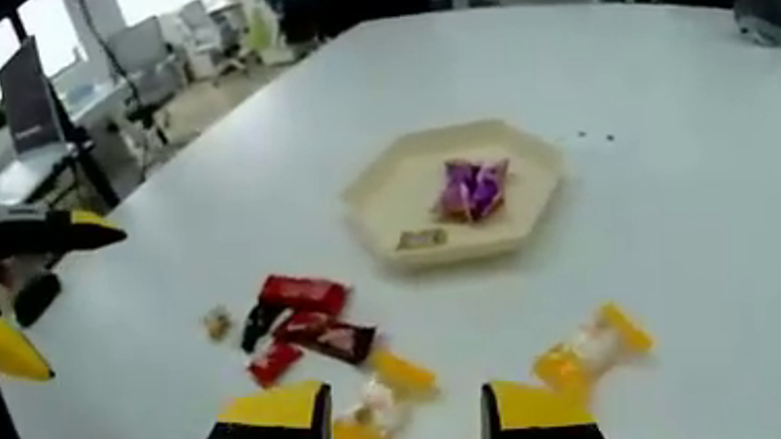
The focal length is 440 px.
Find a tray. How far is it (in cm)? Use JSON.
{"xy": [392, 195], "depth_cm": 45.9}
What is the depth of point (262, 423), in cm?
7.6
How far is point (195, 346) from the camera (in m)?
0.350
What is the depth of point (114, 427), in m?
0.280
